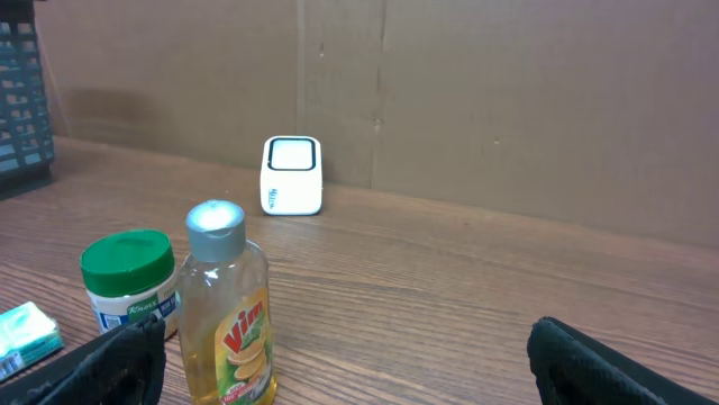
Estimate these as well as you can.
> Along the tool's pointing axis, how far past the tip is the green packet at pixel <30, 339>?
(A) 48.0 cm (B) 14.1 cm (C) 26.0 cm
(B)
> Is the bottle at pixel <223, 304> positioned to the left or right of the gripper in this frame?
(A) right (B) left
(B)
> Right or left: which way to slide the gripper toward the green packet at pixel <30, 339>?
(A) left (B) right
(A)
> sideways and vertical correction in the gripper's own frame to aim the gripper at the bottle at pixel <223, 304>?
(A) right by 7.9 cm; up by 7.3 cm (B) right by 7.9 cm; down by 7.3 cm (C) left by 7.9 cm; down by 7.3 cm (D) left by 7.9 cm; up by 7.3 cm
(C)
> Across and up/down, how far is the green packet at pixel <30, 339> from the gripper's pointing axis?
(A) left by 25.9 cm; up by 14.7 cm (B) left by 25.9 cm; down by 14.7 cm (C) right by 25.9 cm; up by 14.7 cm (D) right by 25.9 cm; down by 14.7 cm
(B)
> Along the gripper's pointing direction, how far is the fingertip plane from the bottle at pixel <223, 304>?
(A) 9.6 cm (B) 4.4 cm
(A)
